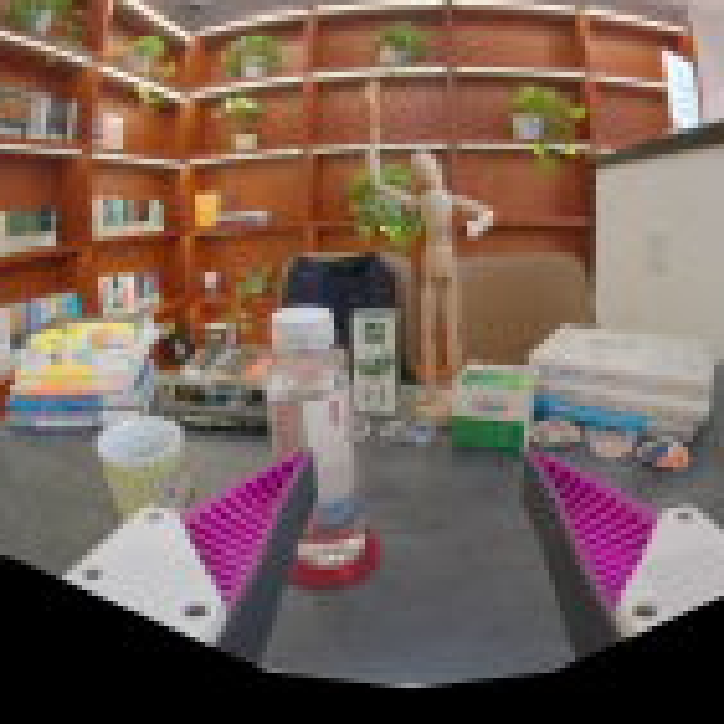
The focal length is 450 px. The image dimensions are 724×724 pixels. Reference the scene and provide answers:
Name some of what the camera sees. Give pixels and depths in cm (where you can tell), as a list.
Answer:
- green label [372,356]: 55.7 cm
- pale green cup [141,459]
- red lid-like disc [336,572]: 31.5 cm
- table [454,593]: 29.0 cm

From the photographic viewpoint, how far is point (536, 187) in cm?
230.3

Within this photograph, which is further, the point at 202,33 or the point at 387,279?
the point at 202,33

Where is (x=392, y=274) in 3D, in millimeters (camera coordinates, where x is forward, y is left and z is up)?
(1105, -75, 216)

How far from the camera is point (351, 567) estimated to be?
0.319 m

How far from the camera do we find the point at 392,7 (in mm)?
1942

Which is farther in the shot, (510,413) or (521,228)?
(521,228)

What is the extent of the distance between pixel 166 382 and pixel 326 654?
1.479 feet

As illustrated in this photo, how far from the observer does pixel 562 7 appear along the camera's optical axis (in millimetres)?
1766

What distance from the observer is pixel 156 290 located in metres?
2.498

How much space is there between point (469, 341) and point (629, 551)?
112.2 centimetres

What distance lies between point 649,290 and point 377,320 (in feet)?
2.630

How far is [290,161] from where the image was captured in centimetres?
247.1

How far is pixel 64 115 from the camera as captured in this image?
4.668ft

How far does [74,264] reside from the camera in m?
1.708

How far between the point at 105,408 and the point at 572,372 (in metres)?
0.604

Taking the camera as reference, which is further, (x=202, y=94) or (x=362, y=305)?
(x=202, y=94)

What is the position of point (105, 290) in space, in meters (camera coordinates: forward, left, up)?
(1.970, 1.303, 0.296)
